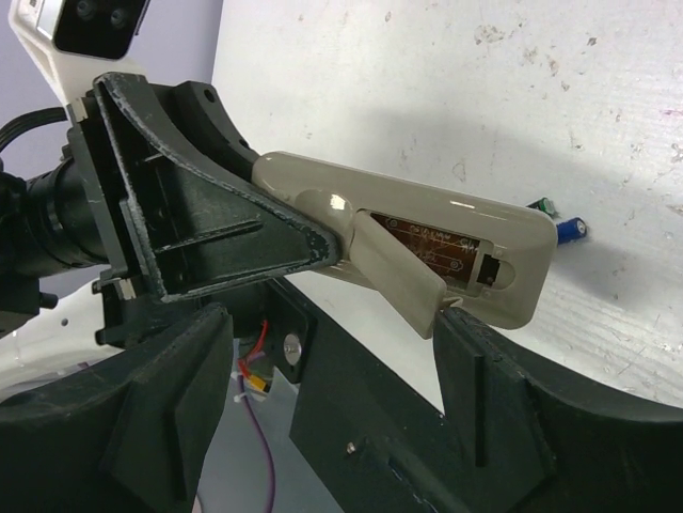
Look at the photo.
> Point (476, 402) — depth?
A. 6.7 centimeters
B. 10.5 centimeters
B
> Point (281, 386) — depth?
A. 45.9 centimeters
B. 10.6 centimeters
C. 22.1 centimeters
A
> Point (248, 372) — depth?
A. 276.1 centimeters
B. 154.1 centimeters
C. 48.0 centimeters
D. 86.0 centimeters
C
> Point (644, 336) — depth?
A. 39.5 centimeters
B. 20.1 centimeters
B
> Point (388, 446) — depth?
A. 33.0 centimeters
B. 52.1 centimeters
A
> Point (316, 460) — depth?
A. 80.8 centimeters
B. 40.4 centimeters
B
